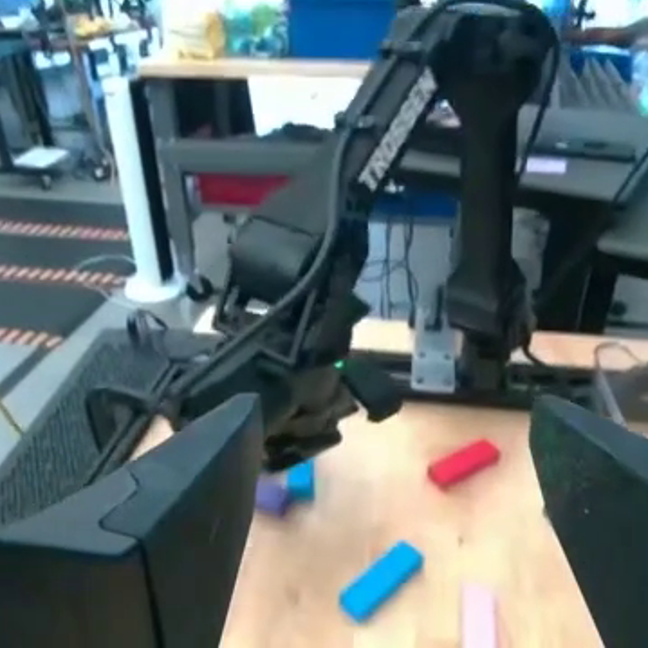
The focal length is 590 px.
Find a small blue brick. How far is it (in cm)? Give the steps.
Location: (385, 576)
Edges: (346, 612), (416, 549)
Size in the image = sqrt((416 - 346)^2 + (612 - 549)^2) = 94 px
Physical size ≈ 7.7 cm
Distance from the camera = focal length * physical size / size in the image = 590 * 7.7 / 94 = 48.3 cm
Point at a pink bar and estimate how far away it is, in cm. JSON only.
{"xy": [481, 605], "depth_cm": 44.5}
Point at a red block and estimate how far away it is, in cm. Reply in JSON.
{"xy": [477, 455], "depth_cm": 58.7}
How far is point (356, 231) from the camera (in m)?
0.349
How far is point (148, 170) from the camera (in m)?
2.433
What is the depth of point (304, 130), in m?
2.513
